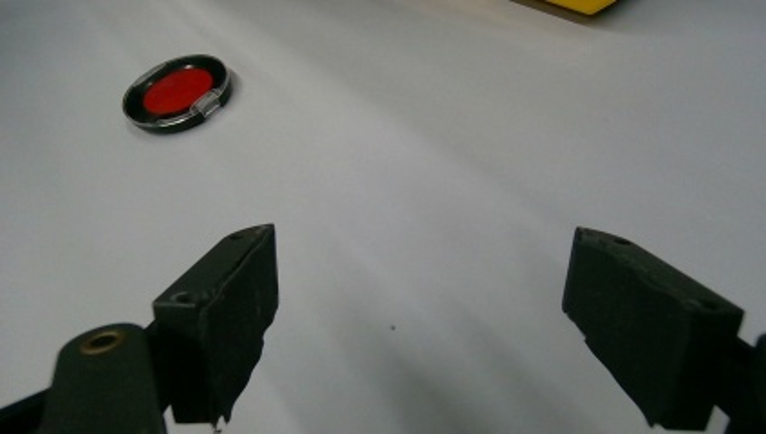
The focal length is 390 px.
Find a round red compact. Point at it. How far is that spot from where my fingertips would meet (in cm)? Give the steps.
Where the fingertips would meet: pixel (413, 239), depth: about 11.2 cm
Round red compact: pixel (174, 96), depth: about 22.4 cm
Ahead = object depth - fingertip depth = 22.4 - 11.2 = 11.2 cm
Right of the fingertips: about -12.8 cm
Down from the fingertips: about -7.5 cm
Total distance = sqrt(ahead^2 + right^2 + down^2) = sqrt(11.2^2 + (-12.8)^2 + (-7.5)^2) = 18.6 cm
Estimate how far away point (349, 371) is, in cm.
12.9
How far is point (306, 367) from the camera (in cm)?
13.2
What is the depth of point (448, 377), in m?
0.123
